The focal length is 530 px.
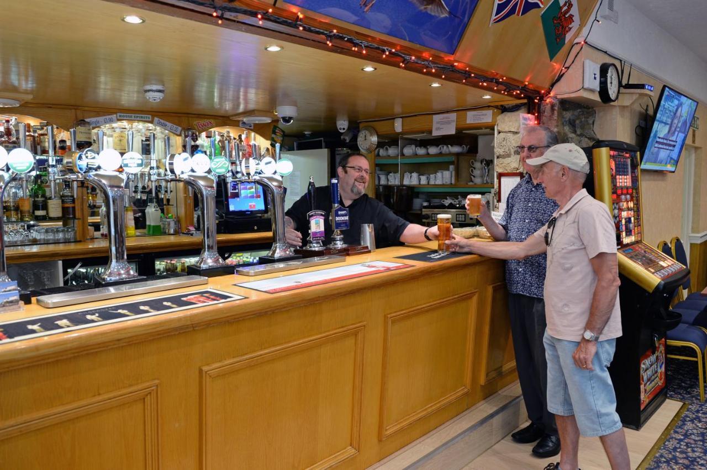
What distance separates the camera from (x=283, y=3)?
8.36 feet

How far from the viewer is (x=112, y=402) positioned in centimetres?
150

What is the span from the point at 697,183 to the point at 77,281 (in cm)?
810

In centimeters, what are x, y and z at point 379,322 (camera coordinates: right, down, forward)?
(12, 40, 239)

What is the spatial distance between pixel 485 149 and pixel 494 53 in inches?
82.7

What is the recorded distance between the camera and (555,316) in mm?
2467

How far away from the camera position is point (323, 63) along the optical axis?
344cm

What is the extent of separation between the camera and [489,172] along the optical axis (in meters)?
5.72

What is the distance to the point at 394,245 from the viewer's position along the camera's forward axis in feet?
11.8

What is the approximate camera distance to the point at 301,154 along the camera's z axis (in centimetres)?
812

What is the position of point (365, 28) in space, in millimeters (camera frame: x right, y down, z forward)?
(70, -1166, 2980)

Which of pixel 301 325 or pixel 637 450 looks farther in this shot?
pixel 637 450

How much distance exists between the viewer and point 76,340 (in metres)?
1.38

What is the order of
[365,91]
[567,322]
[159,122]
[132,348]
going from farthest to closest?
1. [159,122]
2. [365,91]
3. [567,322]
4. [132,348]

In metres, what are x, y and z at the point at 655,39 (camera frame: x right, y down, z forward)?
(3.21, -2.08, 5.61)

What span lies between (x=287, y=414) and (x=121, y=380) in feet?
2.26

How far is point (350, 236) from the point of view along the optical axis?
3.45 m

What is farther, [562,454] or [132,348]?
[562,454]

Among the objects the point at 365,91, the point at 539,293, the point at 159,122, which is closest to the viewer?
the point at 539,293

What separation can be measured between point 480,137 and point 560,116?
1458mm

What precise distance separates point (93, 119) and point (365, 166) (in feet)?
10.6

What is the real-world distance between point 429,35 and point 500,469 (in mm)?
2583

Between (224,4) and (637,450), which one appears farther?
(637,450)
